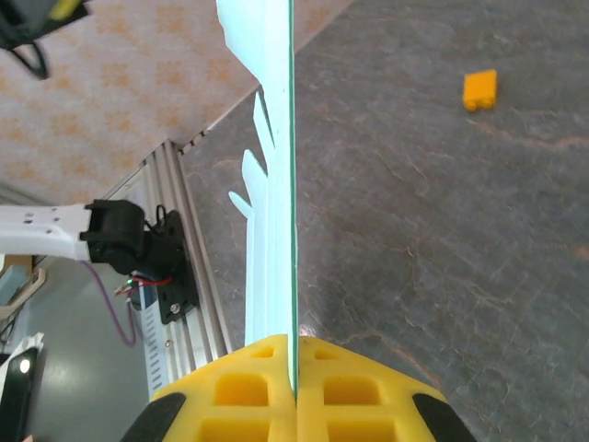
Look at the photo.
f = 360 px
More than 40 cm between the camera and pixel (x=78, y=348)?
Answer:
Yes
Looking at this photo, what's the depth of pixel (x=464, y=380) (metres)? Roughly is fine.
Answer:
It's roughly 0.31 m from the lens.
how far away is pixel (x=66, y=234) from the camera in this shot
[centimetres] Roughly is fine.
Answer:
That's 44 cm.
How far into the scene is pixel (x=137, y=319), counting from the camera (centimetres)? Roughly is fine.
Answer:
Roughly 58 cm from the viewpoint.
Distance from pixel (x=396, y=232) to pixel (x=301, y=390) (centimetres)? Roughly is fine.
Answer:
It's about 35 cm.
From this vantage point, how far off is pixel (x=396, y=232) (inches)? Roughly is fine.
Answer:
Its depth is about 16 in.
